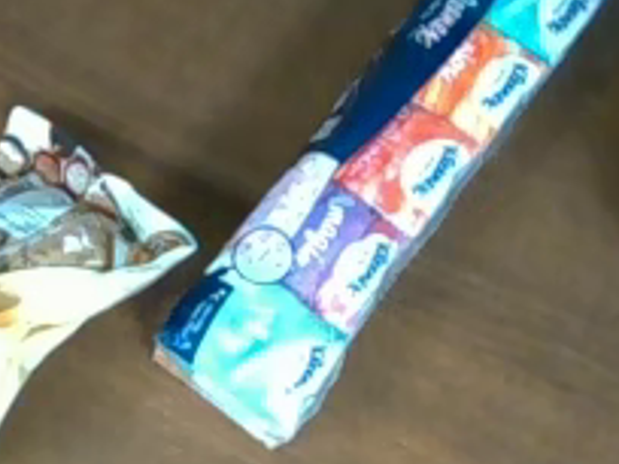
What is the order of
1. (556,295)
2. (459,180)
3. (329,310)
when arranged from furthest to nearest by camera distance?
(556,295)
(459,180)
(329,310)

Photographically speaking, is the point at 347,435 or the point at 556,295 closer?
the point at 347,435

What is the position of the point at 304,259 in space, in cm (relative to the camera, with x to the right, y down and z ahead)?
(-0.3, 1.2, 43.4)

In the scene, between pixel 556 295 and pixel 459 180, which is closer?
pixel 459 180

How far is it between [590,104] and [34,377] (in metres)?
0.319

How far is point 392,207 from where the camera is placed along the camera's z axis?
451mm

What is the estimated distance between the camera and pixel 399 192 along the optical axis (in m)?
0.453

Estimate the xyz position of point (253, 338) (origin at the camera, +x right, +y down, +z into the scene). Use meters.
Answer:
(-0.025, 0.045, 0.420)

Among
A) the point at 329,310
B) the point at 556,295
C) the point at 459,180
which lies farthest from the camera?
the point at 556,295

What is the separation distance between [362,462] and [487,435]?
0.202 ft

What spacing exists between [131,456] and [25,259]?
10.9 centimetres

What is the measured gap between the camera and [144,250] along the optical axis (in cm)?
42.6

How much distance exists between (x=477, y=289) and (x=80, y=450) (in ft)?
0.691

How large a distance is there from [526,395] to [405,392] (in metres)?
0.059

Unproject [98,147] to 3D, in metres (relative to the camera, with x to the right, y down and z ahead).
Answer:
(-0.108, -0.043, 0.496)

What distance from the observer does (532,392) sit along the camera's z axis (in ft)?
1.643

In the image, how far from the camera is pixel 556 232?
1.730 ft

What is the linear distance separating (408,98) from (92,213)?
0.500 ft

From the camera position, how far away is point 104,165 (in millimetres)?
494

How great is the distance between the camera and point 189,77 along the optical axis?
51.6 centimetres

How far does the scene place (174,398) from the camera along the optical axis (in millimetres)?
467

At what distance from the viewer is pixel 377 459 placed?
477mm
